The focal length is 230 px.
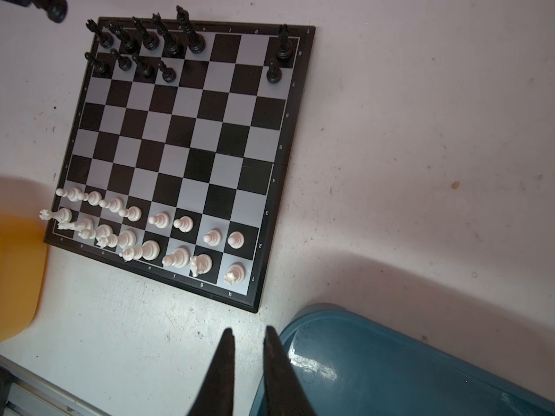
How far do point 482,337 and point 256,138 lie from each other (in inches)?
10.51

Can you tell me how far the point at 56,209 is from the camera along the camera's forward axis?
0.26 metres

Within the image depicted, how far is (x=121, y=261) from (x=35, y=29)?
36.8 cm

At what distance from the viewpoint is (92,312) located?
0.26 metres

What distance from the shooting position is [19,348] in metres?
0.26

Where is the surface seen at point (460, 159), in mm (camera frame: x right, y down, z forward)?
(169, -43, 246)

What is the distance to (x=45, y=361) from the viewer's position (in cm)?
26.0

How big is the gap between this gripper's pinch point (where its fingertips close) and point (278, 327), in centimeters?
16.4

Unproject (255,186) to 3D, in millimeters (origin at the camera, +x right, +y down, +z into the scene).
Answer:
(-25, -21, 241)

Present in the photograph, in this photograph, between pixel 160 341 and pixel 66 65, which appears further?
pixel 66 65

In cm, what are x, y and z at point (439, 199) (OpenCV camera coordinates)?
(15.0, -0.8, 24.4)

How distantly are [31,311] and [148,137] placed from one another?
25.8 cm

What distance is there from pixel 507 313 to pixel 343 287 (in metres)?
0.13

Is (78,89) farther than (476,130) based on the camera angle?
Yes

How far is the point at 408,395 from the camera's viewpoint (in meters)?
0.23

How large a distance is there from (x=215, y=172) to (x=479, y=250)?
25.8 cm

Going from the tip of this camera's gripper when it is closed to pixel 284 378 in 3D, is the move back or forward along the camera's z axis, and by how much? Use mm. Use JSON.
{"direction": "back", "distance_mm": 26}

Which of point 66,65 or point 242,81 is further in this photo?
point 66,65

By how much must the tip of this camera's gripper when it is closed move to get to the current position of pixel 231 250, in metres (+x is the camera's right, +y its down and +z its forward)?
(-0.035, -0.009, 0.144)

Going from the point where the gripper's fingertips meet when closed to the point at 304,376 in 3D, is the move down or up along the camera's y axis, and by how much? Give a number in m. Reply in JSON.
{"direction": "down", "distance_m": 0.104}

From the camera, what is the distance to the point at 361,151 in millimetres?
253

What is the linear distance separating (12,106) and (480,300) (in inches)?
24.31

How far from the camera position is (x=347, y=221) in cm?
24.8

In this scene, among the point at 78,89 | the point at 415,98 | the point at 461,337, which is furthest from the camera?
the point at 78,89

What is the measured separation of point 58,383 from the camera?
0.26 meters

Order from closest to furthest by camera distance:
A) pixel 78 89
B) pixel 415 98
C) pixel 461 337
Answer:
pixel 461 337
pixel 415 98
pixel 78 89

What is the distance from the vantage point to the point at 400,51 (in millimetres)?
259
